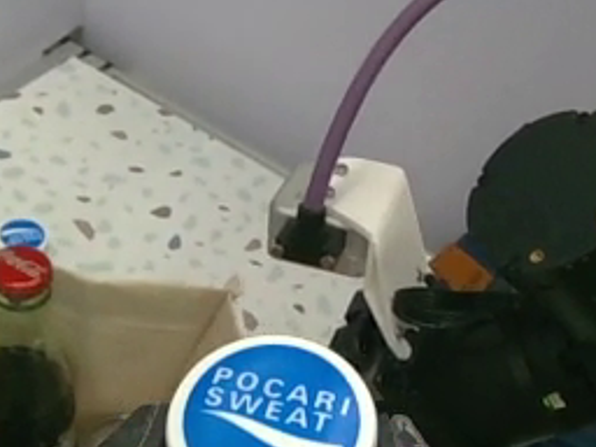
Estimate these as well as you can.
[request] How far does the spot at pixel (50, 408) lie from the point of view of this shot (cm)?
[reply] about 44.8cm
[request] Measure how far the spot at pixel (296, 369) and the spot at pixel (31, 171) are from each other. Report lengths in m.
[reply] about 0.756m
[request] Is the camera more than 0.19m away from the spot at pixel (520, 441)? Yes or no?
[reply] yes
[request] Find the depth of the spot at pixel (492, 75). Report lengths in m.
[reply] about 0.813m
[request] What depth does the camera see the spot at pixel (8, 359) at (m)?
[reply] about 0.456m
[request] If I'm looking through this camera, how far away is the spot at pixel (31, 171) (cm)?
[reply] about 83.8cm
